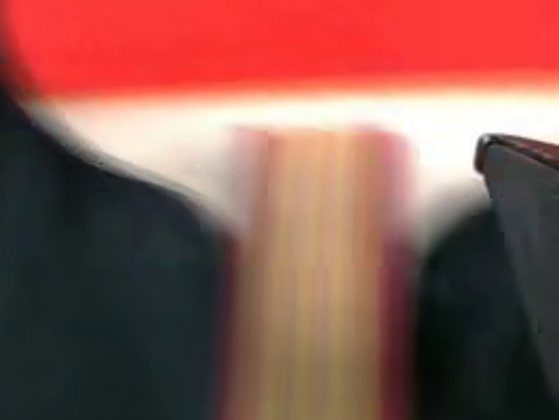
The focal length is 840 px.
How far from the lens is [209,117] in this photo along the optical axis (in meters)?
0.175

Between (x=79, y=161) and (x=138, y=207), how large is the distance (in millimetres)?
18

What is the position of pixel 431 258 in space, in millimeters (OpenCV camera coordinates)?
(26, 8, 158)

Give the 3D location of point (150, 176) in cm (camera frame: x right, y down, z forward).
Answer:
(-2.6, -0.7, 17.0)

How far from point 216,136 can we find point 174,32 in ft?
0.096

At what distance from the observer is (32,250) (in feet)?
0.539

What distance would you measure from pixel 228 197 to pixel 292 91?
0.028 m

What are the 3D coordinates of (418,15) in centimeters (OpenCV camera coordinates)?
(2.9, -4.1, 18.0)

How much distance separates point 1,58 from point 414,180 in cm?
9.6

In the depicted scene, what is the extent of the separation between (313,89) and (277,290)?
0.046 m

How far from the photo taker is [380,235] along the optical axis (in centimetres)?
15.7

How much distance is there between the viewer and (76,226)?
16.6cm

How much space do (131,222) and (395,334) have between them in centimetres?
5.4

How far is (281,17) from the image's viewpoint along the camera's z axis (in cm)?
18.4

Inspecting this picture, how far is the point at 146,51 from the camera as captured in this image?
18.3cm

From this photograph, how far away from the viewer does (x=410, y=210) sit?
0.529 feet

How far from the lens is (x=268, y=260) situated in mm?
156

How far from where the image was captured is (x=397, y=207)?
0.161 meters
